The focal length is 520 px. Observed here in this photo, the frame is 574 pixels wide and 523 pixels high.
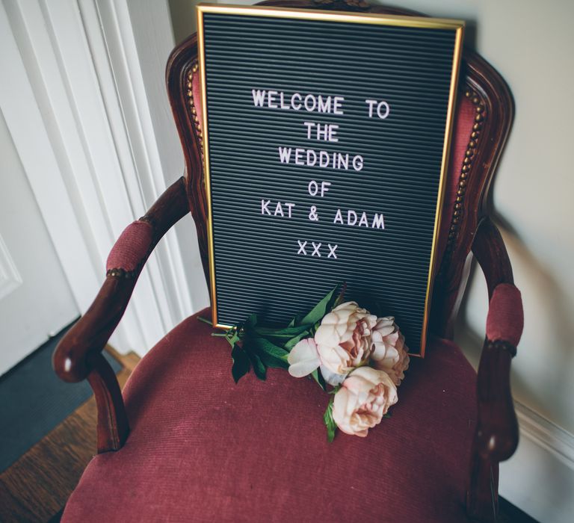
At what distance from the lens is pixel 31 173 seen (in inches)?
47.0

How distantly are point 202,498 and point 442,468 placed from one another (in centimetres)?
33

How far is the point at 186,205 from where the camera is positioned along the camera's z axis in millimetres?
876

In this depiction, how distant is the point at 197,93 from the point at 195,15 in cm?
26

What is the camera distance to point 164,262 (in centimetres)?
117

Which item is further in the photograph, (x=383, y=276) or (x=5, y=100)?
(x=5, y=100)

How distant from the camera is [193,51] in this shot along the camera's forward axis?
757 mm

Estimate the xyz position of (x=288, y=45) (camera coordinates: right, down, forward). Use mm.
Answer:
(3, -290, 695)

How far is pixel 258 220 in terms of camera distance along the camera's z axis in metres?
0.82

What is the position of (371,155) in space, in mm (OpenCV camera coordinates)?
(120, -150, 733)

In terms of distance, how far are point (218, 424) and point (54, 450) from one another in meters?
0.76

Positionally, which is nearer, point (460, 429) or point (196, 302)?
point (460, 429)

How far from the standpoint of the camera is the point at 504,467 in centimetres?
114

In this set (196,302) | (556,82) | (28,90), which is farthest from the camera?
(196,302)

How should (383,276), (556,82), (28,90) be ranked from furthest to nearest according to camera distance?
(28,90), (383,276), (556,82)

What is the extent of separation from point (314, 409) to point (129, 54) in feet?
2.18

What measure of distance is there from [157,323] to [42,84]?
608 millimetres

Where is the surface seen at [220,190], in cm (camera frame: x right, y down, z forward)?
(-10, -11, 81)

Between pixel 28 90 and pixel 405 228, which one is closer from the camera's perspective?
pixel 405 228

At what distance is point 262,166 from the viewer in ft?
2.56

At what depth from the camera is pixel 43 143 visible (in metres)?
1.10

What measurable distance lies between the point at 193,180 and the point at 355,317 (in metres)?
0.35

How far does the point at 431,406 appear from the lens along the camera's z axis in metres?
0.78
